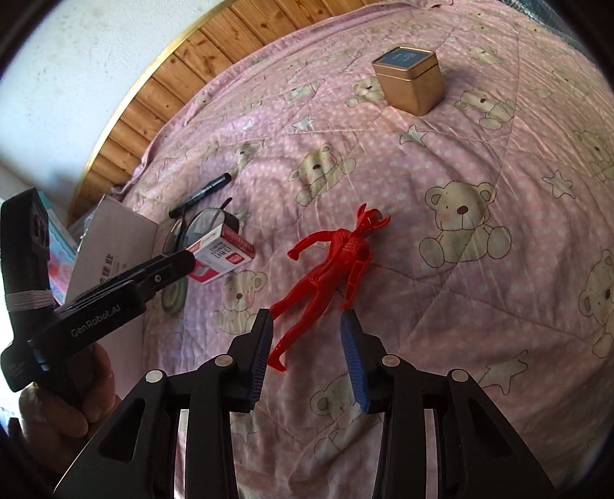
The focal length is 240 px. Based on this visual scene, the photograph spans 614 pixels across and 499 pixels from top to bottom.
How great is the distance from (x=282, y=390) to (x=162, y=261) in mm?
122

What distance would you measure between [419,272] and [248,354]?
99 mm

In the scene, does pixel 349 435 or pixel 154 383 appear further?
pixel 349 435

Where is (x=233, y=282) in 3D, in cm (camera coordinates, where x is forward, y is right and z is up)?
(19.9, -6.1, -2.5)

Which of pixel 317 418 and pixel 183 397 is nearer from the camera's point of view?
pixel 183 397

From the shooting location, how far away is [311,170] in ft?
0.662

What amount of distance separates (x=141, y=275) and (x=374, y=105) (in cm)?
24.9

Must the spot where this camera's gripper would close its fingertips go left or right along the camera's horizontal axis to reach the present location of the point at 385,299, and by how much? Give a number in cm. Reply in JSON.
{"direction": "right", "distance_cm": 4.5}

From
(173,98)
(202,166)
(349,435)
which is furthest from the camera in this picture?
(173,98)

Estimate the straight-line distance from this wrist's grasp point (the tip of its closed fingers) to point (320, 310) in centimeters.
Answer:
1.3

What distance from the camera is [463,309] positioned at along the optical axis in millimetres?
101

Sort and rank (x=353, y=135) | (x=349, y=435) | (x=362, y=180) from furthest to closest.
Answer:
(x=353, y=135) > (x=362, y=180) > (x=349, y=435)

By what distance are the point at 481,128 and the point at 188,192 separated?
1.248ft

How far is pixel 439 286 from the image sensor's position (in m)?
0.113

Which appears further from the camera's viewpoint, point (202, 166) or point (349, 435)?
point (202, 166)

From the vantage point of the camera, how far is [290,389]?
134mm

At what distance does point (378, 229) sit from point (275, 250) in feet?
0.270

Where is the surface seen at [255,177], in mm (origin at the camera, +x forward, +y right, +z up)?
(243, -53, 84)

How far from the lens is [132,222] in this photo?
0.312 metres

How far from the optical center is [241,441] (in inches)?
5.14

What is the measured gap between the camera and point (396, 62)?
0.138 m

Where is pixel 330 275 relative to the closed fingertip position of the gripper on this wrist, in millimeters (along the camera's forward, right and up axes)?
(9, 15, 24)

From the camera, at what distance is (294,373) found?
137mm

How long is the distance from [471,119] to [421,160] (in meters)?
0.069

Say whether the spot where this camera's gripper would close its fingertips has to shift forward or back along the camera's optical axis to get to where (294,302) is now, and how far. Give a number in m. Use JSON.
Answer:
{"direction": "forward", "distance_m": 0.024}

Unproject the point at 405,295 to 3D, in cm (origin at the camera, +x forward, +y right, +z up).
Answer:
(12.2, 5.6, -2.3)

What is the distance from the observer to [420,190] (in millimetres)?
140
